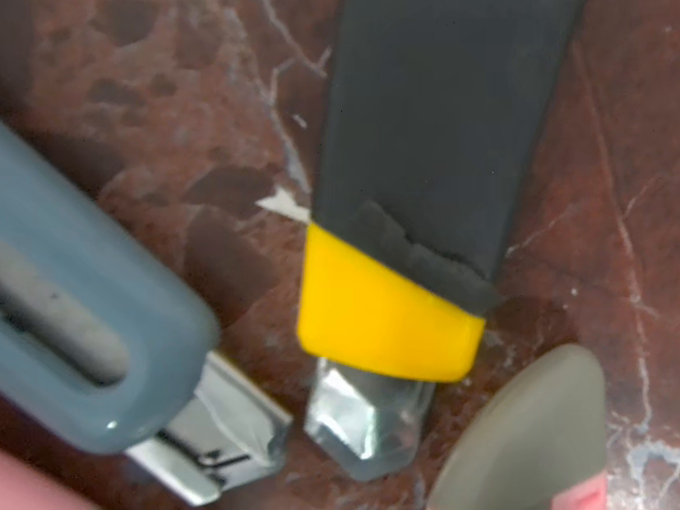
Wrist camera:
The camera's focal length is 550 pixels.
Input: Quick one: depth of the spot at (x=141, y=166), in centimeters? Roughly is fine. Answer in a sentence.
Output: The camera sees the spot at (x=141, y=166) at a depth of 10 centimeters.
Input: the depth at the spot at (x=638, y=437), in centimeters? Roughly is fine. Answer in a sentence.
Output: The spot at (x=638, y=437) has a depth from the camera of 9 centimeters.
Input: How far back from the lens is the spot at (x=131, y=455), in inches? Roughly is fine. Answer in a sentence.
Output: The spot at (x=131, y=455) has a depth from the camera of 4 inches.
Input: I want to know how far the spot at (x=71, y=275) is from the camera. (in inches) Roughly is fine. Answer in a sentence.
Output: The camera is separated from the spot at (x=71, y=275) by 4 inches.
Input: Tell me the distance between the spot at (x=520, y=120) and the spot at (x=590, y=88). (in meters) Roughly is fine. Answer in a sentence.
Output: The spot at (x=520, y=120) and the spot at (x=590, y=88) are 0.02 meters apart.
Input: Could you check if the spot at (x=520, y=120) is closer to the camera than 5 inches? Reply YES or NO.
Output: YES
